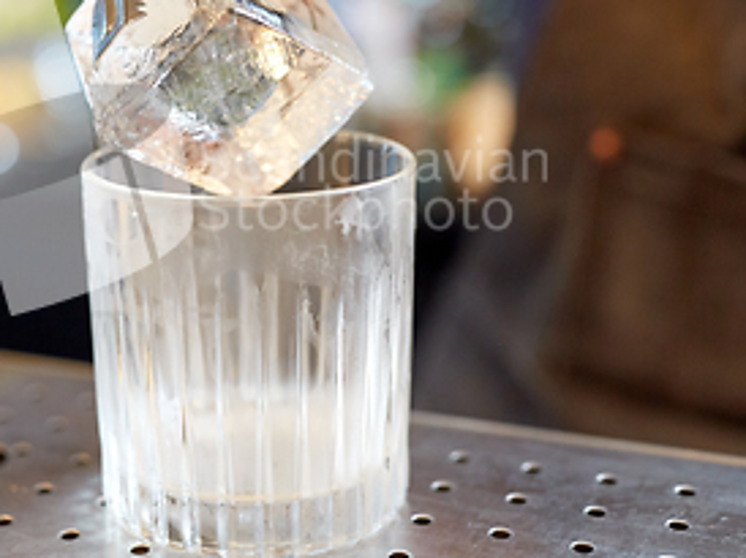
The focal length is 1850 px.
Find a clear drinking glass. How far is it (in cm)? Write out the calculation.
Location: (257, 352)
Endpoints: (240, 553), (338, 134)
Span in pixels = √((338 - 240)² + (553 - 134)²) = 430 px
Actual span ≈ 10.5 cm
Depth = focal length · actual span / span in pixels = 1850 · 10.5 / 430 = 45.2 cm
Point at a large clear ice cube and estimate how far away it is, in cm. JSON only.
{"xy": [219, 61], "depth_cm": 43.0}
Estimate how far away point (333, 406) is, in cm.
45.4
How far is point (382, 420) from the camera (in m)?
0.464
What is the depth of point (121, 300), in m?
0.456
